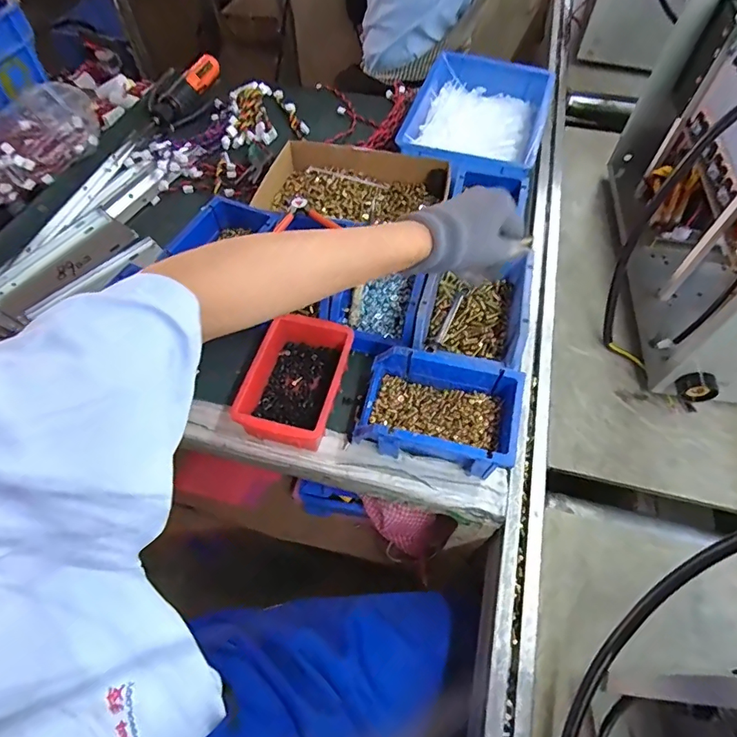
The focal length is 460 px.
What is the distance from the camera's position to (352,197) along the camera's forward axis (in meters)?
0.704

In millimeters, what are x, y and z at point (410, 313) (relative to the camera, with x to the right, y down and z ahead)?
(48, -62, 522)

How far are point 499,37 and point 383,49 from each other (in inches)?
21.66

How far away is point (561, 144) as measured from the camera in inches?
33.11

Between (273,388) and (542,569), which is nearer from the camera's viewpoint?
(542,569)

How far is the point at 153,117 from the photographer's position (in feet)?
2.606

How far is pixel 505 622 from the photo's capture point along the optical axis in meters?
0.440

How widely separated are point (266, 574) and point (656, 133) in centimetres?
108.2

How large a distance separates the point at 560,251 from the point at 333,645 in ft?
2.030

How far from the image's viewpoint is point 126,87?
3.068 ft

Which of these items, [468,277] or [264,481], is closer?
[468,277]

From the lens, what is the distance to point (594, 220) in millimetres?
744

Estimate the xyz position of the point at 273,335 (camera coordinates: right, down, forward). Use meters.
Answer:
(-0.109, -0.038, 0.530)

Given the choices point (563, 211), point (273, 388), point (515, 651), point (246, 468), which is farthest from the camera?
point (246, 468)

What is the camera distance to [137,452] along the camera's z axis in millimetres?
243

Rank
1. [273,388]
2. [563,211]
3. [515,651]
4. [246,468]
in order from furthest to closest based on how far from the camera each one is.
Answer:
[246,468] → [563,211] → [273,388] → [515,651]

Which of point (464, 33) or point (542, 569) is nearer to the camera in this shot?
point (542, 569)

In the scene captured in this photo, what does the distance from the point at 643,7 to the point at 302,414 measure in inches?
39.69

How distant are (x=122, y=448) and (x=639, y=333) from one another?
0.612 metres

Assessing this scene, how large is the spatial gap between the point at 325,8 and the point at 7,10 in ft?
3.204

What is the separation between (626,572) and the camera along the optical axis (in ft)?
1.521

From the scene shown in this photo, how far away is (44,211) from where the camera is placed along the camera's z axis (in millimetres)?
688

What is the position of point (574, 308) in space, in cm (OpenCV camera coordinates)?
(29.1, -8.5, 64.9)
